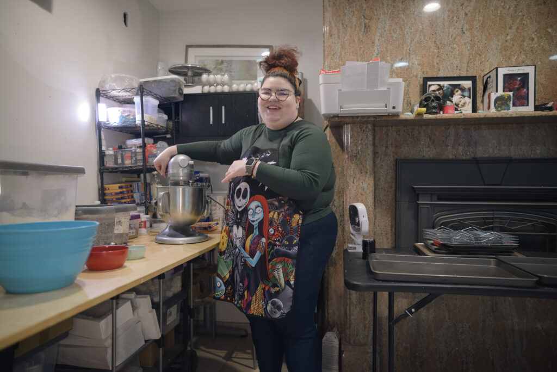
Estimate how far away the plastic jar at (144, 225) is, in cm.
194.6
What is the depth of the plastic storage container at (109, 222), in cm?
151.2
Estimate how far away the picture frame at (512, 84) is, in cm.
177.8
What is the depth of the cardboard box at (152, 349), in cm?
187.2
